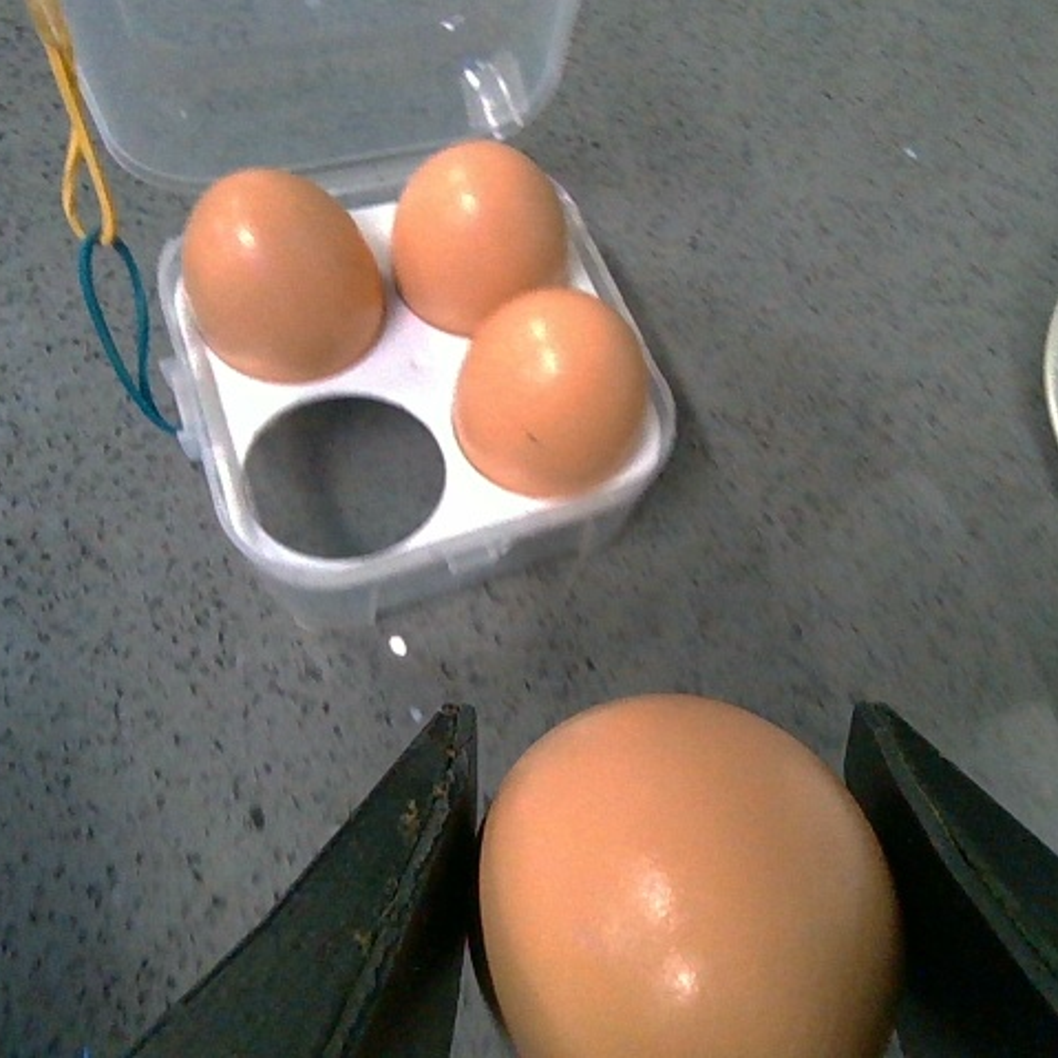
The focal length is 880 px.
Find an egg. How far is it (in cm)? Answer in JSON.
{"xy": [683, 884], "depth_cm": 7.3}
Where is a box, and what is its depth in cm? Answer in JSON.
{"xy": [442, 553], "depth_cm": 17.9}
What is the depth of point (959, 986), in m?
0.073
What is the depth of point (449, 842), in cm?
8.1
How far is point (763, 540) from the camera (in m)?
0.229
